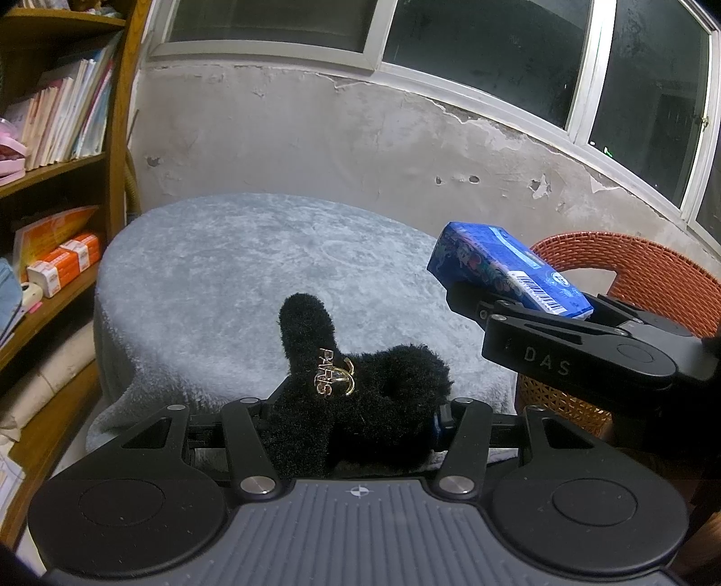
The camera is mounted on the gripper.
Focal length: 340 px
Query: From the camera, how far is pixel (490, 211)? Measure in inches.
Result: In this image, the depth of pixel (490, 211) is roughly 41.3 inches.
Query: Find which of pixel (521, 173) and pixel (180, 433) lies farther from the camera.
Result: Checking pixel (521, 173) against pixel (180, 433), the farther from the camera turns out to be pixel (521, 173).
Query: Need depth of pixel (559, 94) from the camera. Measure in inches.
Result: The photo places pixel (559, 94) at a depth of 34.5 inches.
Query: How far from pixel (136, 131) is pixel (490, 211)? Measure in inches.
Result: The segment joining pixel (490, 211) and pixel (136, 131) has a length of 51.4 inches.
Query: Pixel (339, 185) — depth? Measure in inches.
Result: In this image, the depth of pixel (339, 185) is roughly 40.6 inches.
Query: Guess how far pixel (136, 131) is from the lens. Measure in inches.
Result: The distance from the camera to pixel (136, 131) is 35.7 inches.
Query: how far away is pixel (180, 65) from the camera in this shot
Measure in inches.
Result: The camera's distance to pixel (180, 65) comes out to 31.5 inches.
